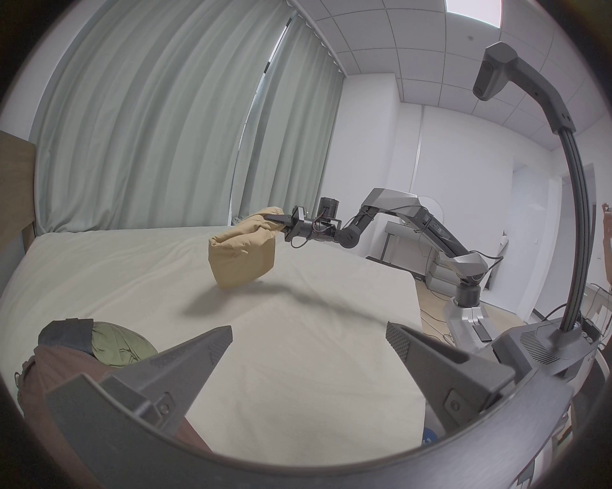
Question: Give me the depth of point (x=265, y=363). (in mm) A rough figure will do. Tell me briefly.
Answer: Looks like 282 millimetres.

Question: Depth-wise, point (x=381, y=289) or point (x=166, y=271): which comes first? Answer in a sentence.
Answer: It's point (x=166, y=271).

Question: I'd like to know which is nearer the camera: point (x=437, y=172) or point (x=297, y=260). Answer in a sentence.
Answer: Point (x=297, y=260) is nearer the lens.

Question: For this image, determine the depth of point (x=309, y=331). (in mm) A rough figure will do. Tell me briefly.
Answer: Roughly 402 millimetres.

Question: Does point (x=276, y=221) fall at a range of less than 200 millimetres from the camera?
Answer: Nope.

Question: Could you work out the distance between point (x=297, y=260) and point (x=309, y=331) (mm)? A rough figure will do. Tell me briefly.
Answer: About 507 millimetres.

Question: Estimate the true distance between point (x=437, y=172) and point (x=276, y=221). (in mm) A rough figure will do. Tell me briefly.
Answer: approx 2934 millimetres

